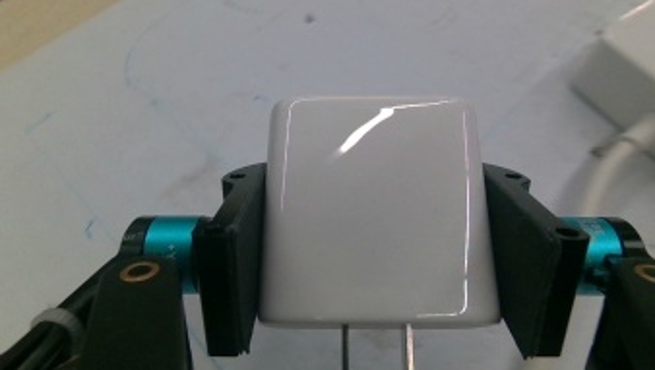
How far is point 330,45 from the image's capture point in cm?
21.8

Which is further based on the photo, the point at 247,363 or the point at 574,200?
the point at 574,200

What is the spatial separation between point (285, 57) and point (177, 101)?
0.191ft

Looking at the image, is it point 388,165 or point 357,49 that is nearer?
point 388,165

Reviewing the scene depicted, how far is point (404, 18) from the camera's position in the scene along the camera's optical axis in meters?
0.224

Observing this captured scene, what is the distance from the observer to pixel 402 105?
10.1 centimetres

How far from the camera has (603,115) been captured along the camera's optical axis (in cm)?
18.8

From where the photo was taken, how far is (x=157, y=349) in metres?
0.055

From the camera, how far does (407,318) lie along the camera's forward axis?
8.6 centimetres

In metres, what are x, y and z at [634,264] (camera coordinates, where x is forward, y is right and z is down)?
(0.072, 0.054, 0.014)

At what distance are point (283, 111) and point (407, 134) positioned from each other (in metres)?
0.031

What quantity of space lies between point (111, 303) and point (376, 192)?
0.056 metres

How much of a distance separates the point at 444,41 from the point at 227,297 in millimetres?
184

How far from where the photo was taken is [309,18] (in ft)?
0.749

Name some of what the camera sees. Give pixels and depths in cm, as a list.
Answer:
- white plug adapter [373,214]: 9.2 cm

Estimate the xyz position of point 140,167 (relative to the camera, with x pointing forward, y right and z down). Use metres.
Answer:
(0.190, -0.084, -0.008)

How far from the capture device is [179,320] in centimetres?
6.0

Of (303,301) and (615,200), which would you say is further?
(615,200)
